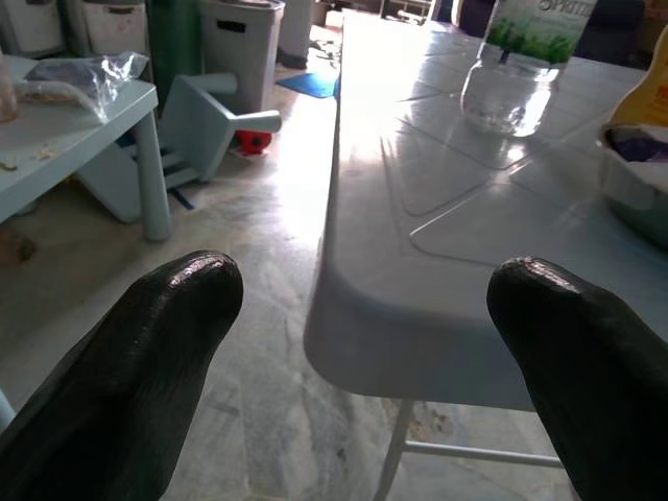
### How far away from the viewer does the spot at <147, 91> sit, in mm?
974 mm

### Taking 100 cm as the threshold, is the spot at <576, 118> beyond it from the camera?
no

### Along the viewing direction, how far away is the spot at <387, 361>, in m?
0.144 m

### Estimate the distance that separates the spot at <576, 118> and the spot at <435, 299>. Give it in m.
0.347 m

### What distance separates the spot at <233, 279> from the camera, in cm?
9.8 cm

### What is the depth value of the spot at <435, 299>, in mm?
147 mm

